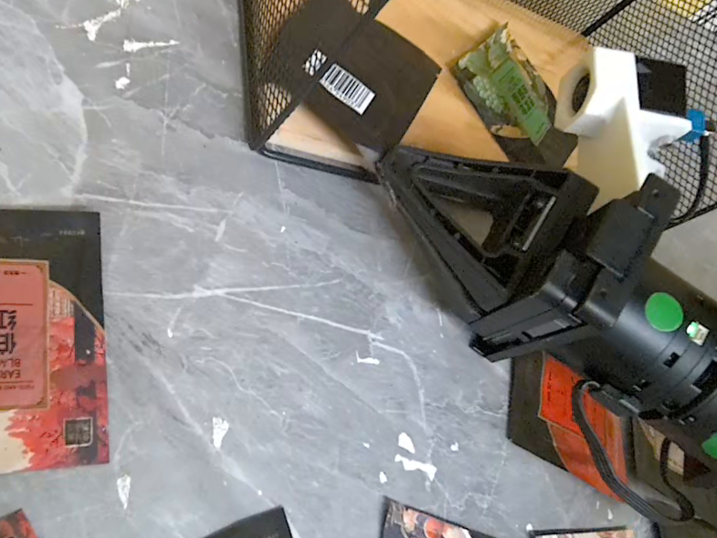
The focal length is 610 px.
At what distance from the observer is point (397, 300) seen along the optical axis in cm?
32.0

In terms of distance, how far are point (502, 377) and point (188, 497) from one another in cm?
19.1

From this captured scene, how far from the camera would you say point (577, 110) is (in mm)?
380

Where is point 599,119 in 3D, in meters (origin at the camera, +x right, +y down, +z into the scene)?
(0.123, -0.074, 0.365)

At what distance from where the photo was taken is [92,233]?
0.737ft

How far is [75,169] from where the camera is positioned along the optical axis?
0.759ft

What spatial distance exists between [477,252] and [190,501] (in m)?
0.157

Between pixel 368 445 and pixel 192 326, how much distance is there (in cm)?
9.5

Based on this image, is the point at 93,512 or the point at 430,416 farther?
the point at 430,416

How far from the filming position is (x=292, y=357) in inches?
10.54

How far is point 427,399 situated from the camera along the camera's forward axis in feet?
1.015

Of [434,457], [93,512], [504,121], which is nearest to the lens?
[93,512]

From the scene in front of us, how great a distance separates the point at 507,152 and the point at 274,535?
0.846ft

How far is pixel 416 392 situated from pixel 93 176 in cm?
17.8

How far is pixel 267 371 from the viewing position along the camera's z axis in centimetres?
25.7

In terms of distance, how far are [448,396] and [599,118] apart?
0.538 ft

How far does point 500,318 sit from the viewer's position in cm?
28.2

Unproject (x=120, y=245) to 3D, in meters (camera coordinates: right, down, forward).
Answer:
(-0.096, -0.009, 0.233)

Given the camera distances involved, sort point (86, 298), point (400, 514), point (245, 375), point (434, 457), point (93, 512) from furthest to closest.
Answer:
point (434, 457), point (400, 514), point (245, 375), point (86, 298), point (93, 512)

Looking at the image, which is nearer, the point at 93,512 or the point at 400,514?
the point at 93,512

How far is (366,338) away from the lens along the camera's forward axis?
0.299 m

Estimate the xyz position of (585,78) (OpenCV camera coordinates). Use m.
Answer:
(0.118, -0.097, 0.375)
